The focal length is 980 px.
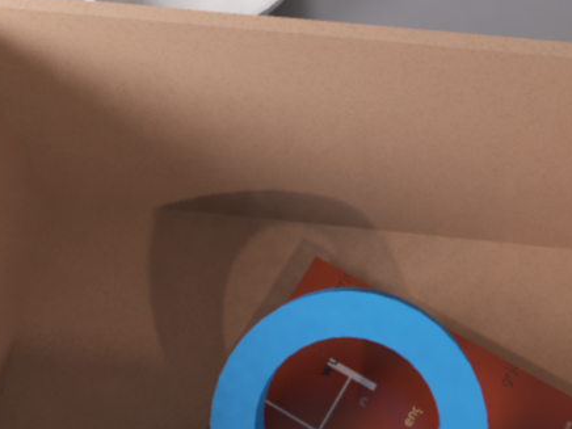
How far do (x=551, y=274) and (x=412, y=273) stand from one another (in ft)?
0.224

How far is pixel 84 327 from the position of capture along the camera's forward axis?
0.479 meters

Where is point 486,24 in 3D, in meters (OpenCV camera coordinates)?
(0.113, -0.107, 0.549)

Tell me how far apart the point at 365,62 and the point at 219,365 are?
0.591 feet

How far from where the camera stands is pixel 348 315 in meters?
0.400

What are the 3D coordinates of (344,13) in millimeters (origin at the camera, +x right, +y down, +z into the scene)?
(33, -114, 555)

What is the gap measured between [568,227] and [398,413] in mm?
120

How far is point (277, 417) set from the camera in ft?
1.470

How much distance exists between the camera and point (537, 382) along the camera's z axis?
0.450 meters

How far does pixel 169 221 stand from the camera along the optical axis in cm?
50.1

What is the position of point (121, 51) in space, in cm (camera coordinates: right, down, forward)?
(-6.2, -6.2, 37.1)

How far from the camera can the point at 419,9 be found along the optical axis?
555 millimetres

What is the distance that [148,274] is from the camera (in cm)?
48.9

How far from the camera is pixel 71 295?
0.486 m

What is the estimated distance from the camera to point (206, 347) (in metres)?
0.473
